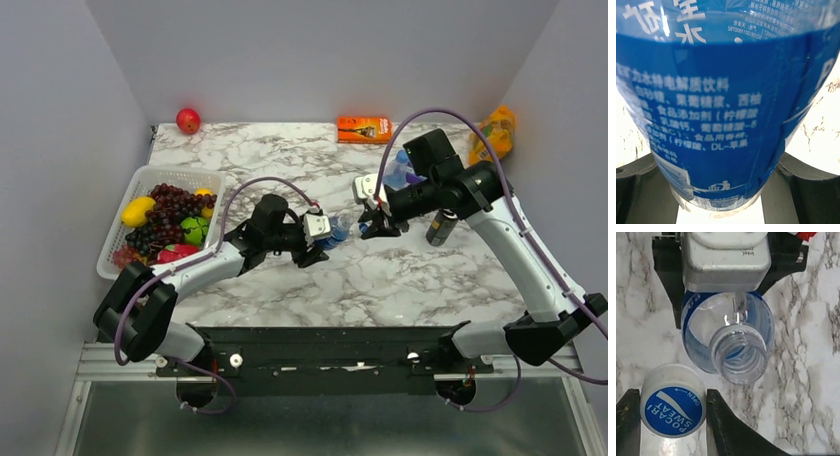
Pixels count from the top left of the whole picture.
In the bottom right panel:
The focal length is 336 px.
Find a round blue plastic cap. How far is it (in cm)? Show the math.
Pixel: (674, 413)
Edges: (673, 364), (673, 437)
Span in pixels = 437 - 364 = 73 px
Physical span ≈ 3.2 cm
Distance = focal length * physical span / span in pixels = 336 * 3.2 / 73 = 14.7 cm
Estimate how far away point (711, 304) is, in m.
0.201
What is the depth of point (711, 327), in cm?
20.0
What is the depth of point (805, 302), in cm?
46.9
